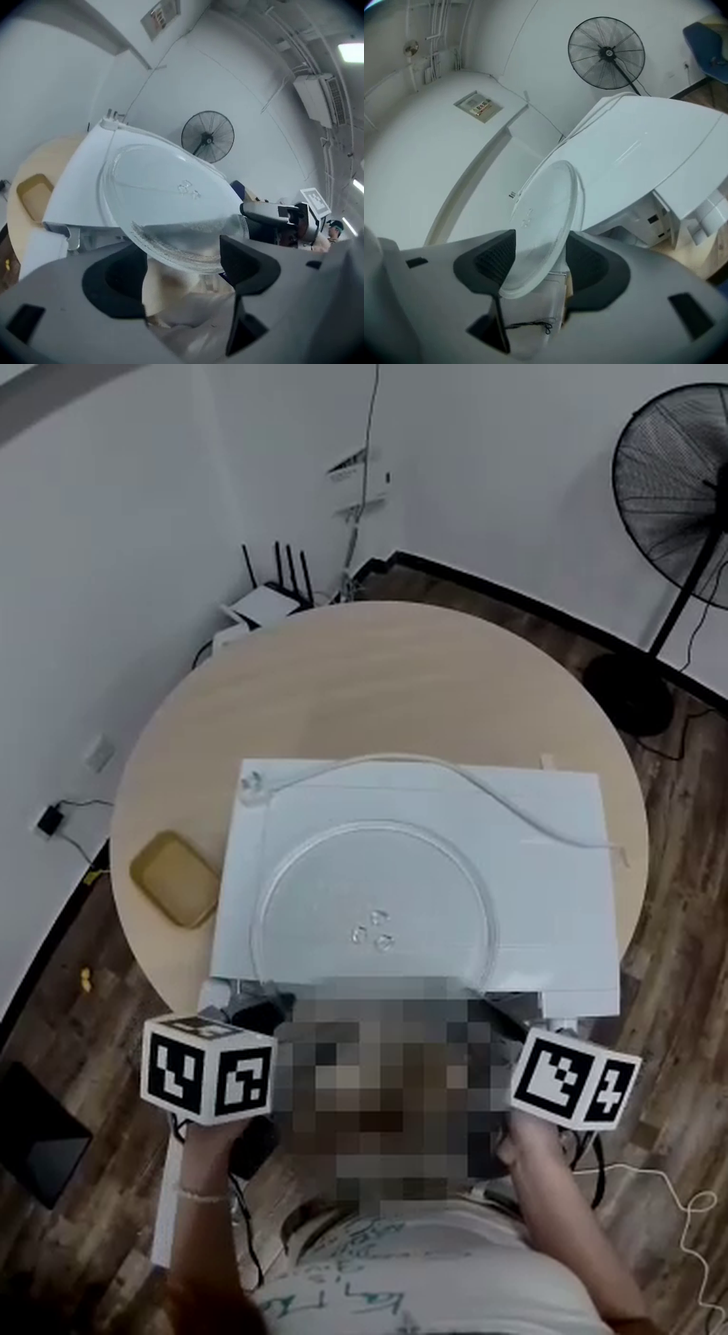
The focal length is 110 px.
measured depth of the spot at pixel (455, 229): 80 centimetres
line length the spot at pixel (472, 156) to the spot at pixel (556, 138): 122 centimetres
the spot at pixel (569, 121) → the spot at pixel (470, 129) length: 138 centimetres
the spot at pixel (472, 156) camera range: 93 centimetres
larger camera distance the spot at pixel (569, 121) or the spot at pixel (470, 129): the spot at pixel (569, 121)
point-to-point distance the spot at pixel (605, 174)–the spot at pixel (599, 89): 161 centimetres
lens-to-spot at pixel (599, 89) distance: 102 centimetres
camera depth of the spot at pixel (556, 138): 163 centimetres
